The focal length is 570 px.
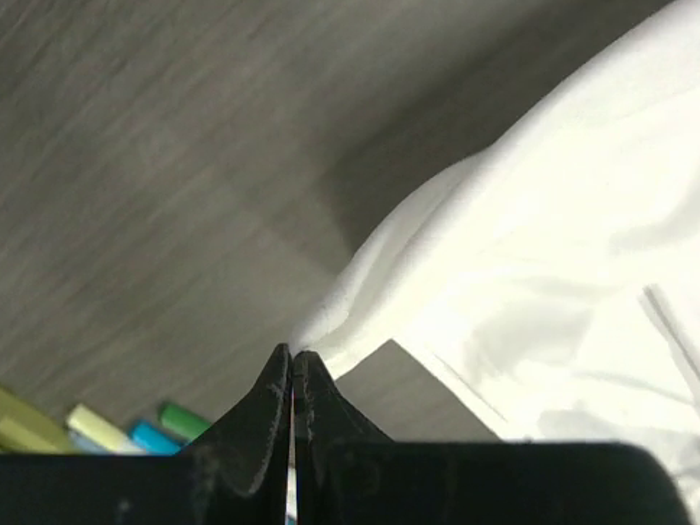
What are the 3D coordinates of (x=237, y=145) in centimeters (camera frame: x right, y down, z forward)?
(-4.5, -4.7, 22.8)

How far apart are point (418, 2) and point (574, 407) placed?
0.723 ft

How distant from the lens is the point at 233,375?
291 millimetres

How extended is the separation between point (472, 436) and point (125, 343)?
195mm

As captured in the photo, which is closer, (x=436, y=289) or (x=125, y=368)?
(x=436, y=289)

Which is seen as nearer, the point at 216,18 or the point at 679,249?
the point at 216,18

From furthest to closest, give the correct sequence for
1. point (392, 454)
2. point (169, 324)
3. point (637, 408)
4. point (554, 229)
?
point (637, 408) → point (169, 324) → point (554, 229) → point (392, 454)

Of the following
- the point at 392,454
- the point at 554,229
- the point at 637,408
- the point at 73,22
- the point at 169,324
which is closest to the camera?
the point at 392,454

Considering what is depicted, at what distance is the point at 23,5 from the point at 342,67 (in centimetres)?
11.7

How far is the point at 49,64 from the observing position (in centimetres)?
20.9

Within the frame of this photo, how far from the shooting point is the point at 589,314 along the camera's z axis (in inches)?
10.31

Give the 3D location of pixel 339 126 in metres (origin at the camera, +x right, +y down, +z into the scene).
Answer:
(-0.005, -0.053, 0.227)

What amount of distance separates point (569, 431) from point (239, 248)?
0.207m

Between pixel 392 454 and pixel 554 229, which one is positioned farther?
pixel 554 229

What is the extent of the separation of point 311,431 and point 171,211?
0.579ft

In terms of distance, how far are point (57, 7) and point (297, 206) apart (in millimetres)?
115

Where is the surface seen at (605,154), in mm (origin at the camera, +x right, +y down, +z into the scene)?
(98, -42, 227)

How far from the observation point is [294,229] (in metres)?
0.249

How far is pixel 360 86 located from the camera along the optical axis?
0.718ft

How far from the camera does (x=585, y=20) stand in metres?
0.211

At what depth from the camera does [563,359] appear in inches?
10.81

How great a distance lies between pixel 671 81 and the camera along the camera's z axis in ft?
0.695

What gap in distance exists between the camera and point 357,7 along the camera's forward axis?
0.673ft
